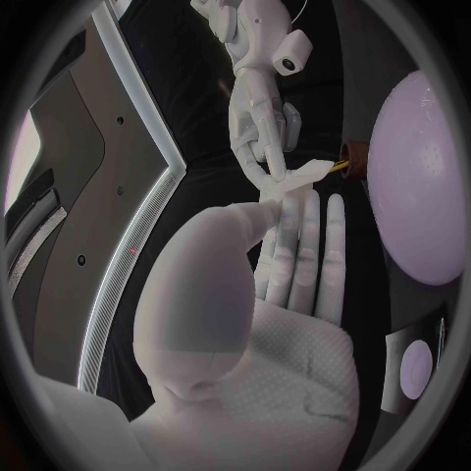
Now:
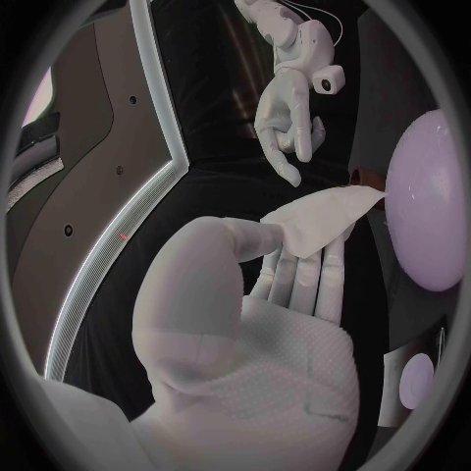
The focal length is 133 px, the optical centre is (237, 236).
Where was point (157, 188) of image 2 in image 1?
[159, 198]
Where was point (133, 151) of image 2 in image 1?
[130, 169]
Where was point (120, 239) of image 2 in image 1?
[131, 255]
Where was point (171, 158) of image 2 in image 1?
[167, 165]
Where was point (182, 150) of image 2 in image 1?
[177, 155]
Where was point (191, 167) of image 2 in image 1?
[189, 168]
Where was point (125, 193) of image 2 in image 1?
[129, 211]
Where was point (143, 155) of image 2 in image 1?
[140, 170]
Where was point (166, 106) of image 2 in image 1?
[153, 116]
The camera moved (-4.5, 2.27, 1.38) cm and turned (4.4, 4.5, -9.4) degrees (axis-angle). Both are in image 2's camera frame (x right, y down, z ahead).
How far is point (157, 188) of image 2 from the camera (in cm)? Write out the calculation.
Match in image 1: (159, 198)
Lens distortion: too large to triangulate
Estimated depth ≈ 116.0 cm
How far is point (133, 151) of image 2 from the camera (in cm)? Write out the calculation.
Match in image 1: (130, 169)
Lens distortion: too large to triangulate
Estimated depth ≈ 88.4 cm
